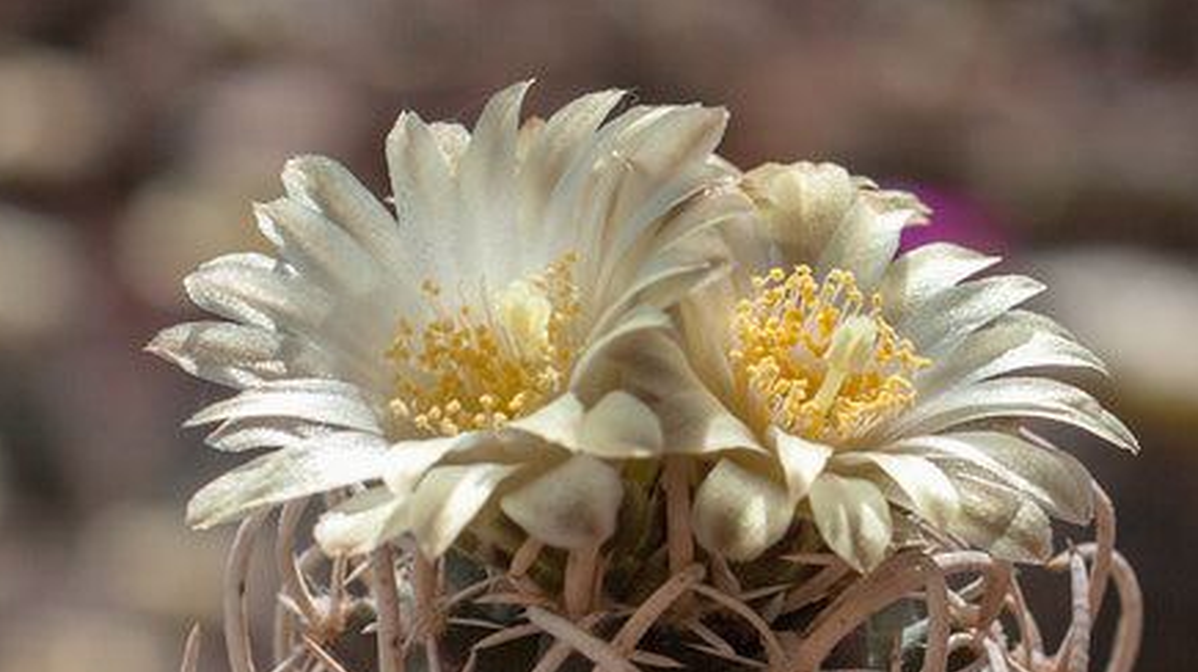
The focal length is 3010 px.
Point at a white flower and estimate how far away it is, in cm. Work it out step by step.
Location: (455, 323)
Endpoints: (191, 505), (720, 130)
Apparent span = √((720 − 191)² + (505 − 130)²) = 648 px
True span ≈ 2.6 cm
Depth = focal length × true span / apparent span = 3010 × 2.6 / 648 = 12.1 cm
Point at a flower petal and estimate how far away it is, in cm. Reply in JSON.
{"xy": [290, 477], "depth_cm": 11.5}
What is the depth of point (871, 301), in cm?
12.6
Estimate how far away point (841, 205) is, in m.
0.13
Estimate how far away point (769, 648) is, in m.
0.12
